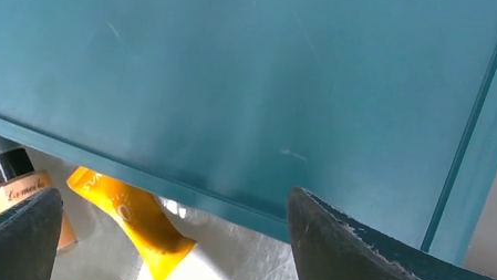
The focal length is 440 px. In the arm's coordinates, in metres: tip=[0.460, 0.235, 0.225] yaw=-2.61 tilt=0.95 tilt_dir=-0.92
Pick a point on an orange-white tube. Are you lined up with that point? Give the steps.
Orange-white tube: pixel (146, 239)
Going straight down, the gripper lands at: (191, 189)
Gap right in the picture ≈ -0.030 m
Gap up in the picture ≈ -0.030 m
Picture right, in the arm's axes = (cos(yaw), sin(yaw)) = (cos(-2.61), sin(-2.61)) = (-0.862, -0.507)
Picture up, in the arm's axes = (-sin(yaw), cos(yaw)) = (0.507, -0.862)
Move = gap right × picture right + gap up × picture up = -0.030 × (-0.862, -0.507) + (-0.030) × (0.507, -0.862) = (0.011, 0.041) m
Target = tip + move = (0.460, 0.235) + (0.011, 0.041) = (0.471, 0.276) m
Length of the move = √(0.011² + 0.041²) = 0.042 m
Lined up (within 0.02 m)? 0.042 ≥ 0.02, so no
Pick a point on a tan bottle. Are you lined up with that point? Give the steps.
Tan bottle: pixel (19, 187)
Going straight down, the gripper lands at: (191, 189)
Gap right in the picture ≈ -0.106 m
Gap up in the picture ≈ -0.003 m
Picture right, in the arm's axes = (cos(yaw), sin(yaw)) = (cos(-2.61), sin(-2.61)) = (-0.862, -0.507)
Picture up, in the arm's axes = (-sin(yaw), cos(yaw)) = (0.507, -0.862)
Move = gap right × picture right + gap up × picture up = -0.106 × (-0.862, -0.507) + (-0.003) × (0.507, -0.862) = (0.090, 0.056) m
Target = tip + move = (0.460, 0.235) + (0.090, 0.056) = (0.550, 0.291) m
Length of the move = √(0.090² + 0.056²) = 0.106 m
Lined up (within 0.02 m)? 0.106 ≥ 0.02, so no
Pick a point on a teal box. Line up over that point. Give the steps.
Teal box: pixel (163, 12)
Going straight down, the gripper lands at: (191, 189)
Gap right in the picture ≈ -0.013 m
Gap up in the picture ≈ 0.079 m
Picture right, in the arm's axes = (cos(yaw), sin(yaw)) = (cos(-2.61), sin(-2.61)) = (-0.862, -0.507)
Picture up, in the arm's axes = (-sin(yaw), cos(yaw)) = (0.507, -0.862)
Move = gap right × picture right + gap up × picture up = -0.013 × (-0.862, -0.507) + 0.079 × (0.507, -0.862) = (0.051, -0.062) m
Target = tip + move = (0.460, 0.235) + (0.051, -0.062) = (0.511, 0.173) m
Length of the move = √(0.051² + (-0.062)²) = 0.080 m
Already lined up (within 0.02 m)? 0.080 ≥ 0.02, so no
